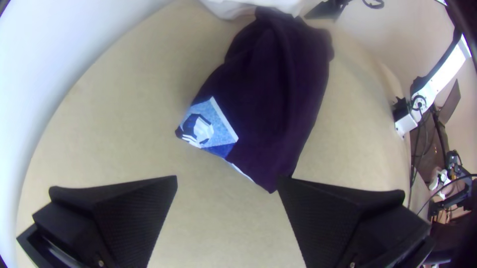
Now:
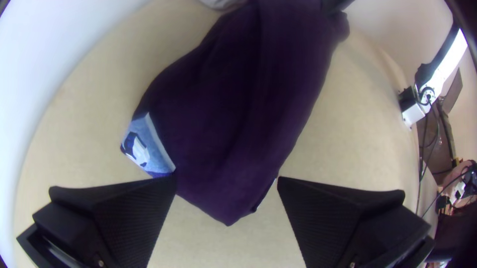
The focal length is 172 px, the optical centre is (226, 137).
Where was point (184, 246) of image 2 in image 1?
[189, 232]
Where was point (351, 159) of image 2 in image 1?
[341, 163]
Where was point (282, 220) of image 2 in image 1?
[276, 212]
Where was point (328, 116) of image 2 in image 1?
[322, 123]
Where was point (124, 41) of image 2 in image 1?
[138, 44]
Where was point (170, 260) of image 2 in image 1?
[176, 245]
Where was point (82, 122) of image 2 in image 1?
[98, 118]
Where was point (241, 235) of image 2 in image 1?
[240, 224]
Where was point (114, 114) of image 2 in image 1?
[130, 112]
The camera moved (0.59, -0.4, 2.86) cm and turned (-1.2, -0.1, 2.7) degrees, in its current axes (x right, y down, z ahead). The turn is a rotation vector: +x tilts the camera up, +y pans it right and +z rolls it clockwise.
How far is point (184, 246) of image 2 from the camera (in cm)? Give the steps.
Same point in image 1: (189, 232)
Lens distortion: too large to triangulate
Depth ≈ 14.5 cm
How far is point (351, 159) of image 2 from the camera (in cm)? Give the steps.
Same point in image 1: (341, 163)
Lens distortion: too large to triangulate
Depth ≈ 19.2 cm
